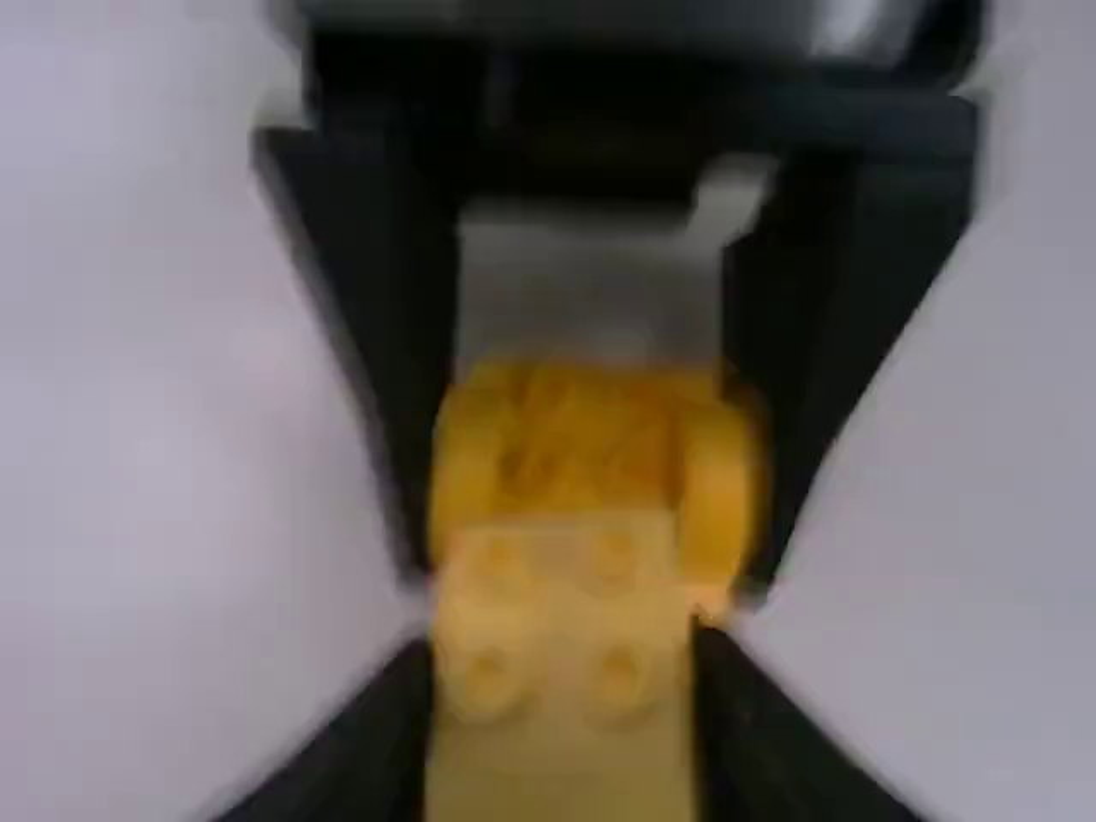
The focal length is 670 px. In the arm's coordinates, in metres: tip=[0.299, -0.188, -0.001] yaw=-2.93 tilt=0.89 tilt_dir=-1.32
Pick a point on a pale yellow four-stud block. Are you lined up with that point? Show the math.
Pale yellow four-stud block: at (557, 660)
Spot straight below the gripper: (566, 660)
Gap right in the picture ≈ -0.001 m
Gap up in the picture ≈ 0.000 m
Picture right, in the arm's axes = (cos(yaw), sin(yaw)) = (cos(-2.93), sin(-2.93)) = (-0.978, -0.210)
Picture up, in the arm's axes = (-sin(yaw), cos(yaw)) = (0.210, -0.978)
Move = gap right * picture right + gap up * picture up = -0.001 * (-0.978, -0.210) + 0.000 * (0.210, -0.978) = (0.001, 0.000) m
Goal = tip + move = (0.299, -0.188) + (0.001, 0.000) = (0.300, -0.188) m
Distance to move = sqrt(0.001^2 + 0.000^2) = 0.001 m
Lined up (within 0.02 m)? 0.001 < 0.02, so yes
